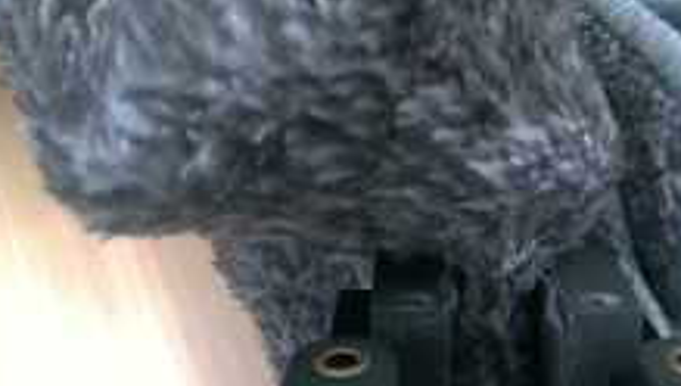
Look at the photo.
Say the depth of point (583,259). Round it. Approximately 3 inches
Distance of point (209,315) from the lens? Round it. Approximately 8 inches
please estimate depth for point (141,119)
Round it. Approximately 3 inches
